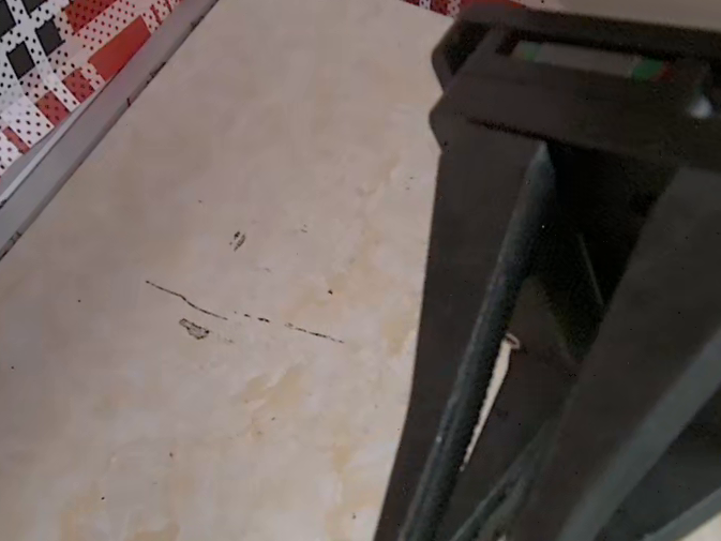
Input: Estimate how far from the lens the spot at (x=496, y=123) is. I need it in millimetres. Answer in JSON.
Output: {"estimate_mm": 125}
Input: Estimate how far from the lens the spot at (x=407, y=444) is. I need it in millimetres. Answer in JSON.
Output: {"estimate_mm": 116}
Input: Estimate how far from the lens the spot at (x=21, y=259) is. I need it in millimetres. Answer in JSON.
Output: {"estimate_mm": 541}
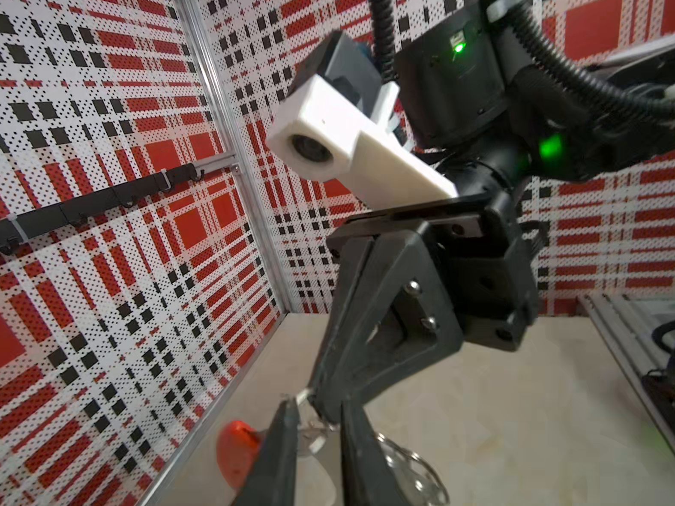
Input: Estimate how far from the lens the spot at (x=301, y=31) is. I need it in millimetres. Answer in JSON.
Output: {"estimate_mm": 599}
Input: Estimate how far from the lens the spot at (x=652, y=84) is. I need it in millimetres. Answer in JSON.
Output: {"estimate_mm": 165}
Input: Estimate how far from the lens the spot at (x=77, y=474) is. I need it in millimetres. Answer in JSON.
Output: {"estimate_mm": 427}
